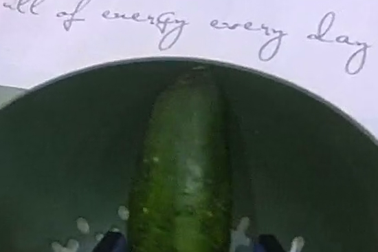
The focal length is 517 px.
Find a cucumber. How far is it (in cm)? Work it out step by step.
Pixel: (188, 211)
Edges: (127, 217), (232, 226)
Apparent size = √((232 − 127)² + (226 − 217)²) = 105 px
True size ≈ 3.7 cm
Distance = focal length × true size ÷ apparent size = 517 × 3.7 ÷ 105 = 18.2 cm
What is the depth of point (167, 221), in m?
0.171
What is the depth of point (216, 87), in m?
0.187
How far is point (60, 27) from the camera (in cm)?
33.0
